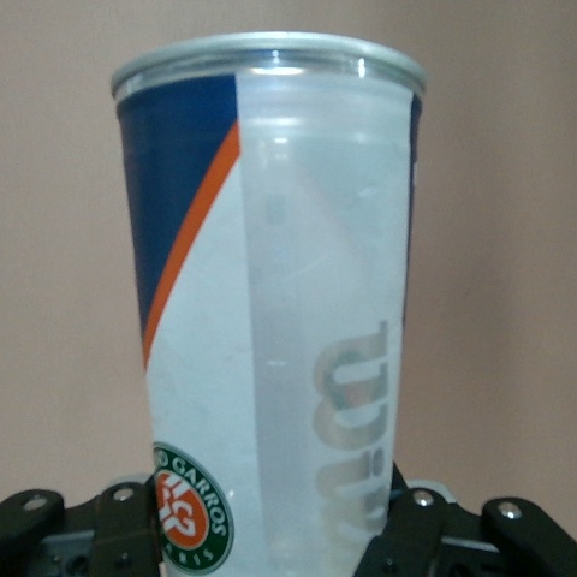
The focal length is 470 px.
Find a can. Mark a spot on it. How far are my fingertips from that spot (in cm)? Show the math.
Where the fingertips would meet: pixel (285, 469), depth ≈ 16.4 cm
Can: pixel (269, 141), depth ≈ 8.4 cm
Ahead = object depth - fingertip depth = 8.4 - 16.4 = -8.0 cm
Right of the fingertips ≈ 0.2 cm
Down from the fingertips ≈ -9.0 cm
Straight-line distance = sqrt(ahead^2 + right^2 + down^2) = sqrt((-8.0)^2 + 0.2^2 + (-9.0)^2) = 12.0 cm
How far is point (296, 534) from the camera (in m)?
0.098
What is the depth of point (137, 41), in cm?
28.1
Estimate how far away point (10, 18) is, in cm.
27.3
